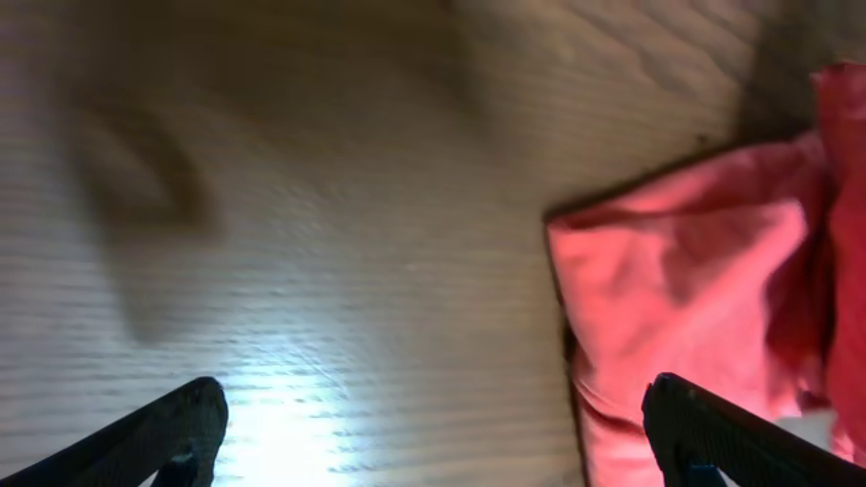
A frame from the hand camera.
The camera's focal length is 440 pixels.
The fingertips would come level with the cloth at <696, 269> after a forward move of 100 millimeters.
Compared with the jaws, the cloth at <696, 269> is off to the right.
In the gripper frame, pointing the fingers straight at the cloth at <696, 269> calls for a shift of 117 millimeters to the right and 25 millimeters down.
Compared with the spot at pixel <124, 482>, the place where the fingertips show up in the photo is higher.
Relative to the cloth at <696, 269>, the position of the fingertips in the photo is lower.
